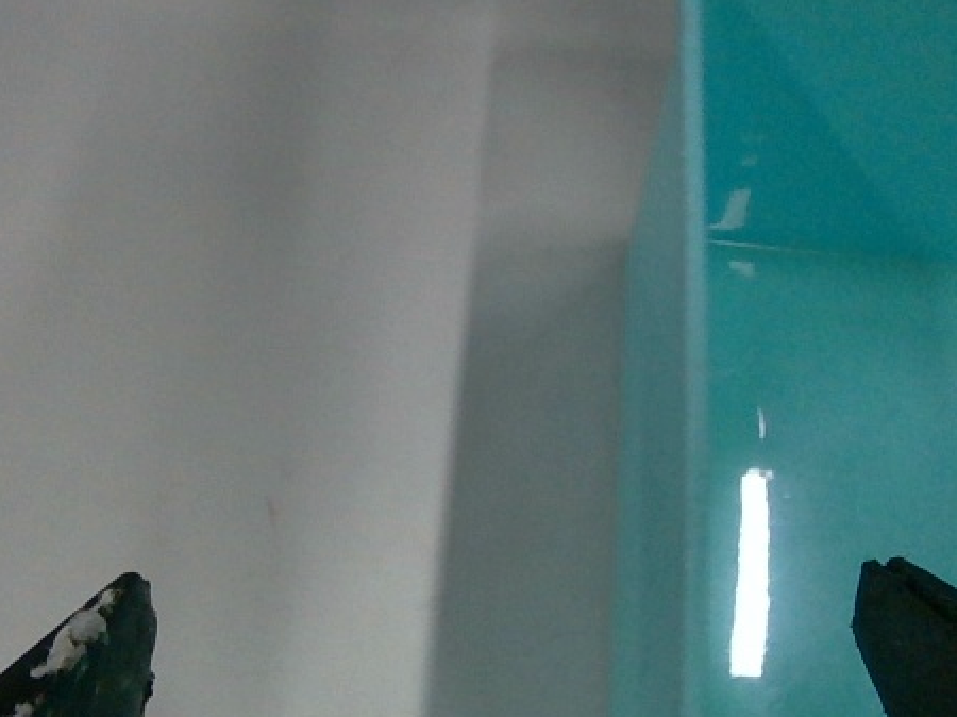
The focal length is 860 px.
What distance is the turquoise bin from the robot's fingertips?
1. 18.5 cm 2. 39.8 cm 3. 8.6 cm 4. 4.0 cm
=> 1
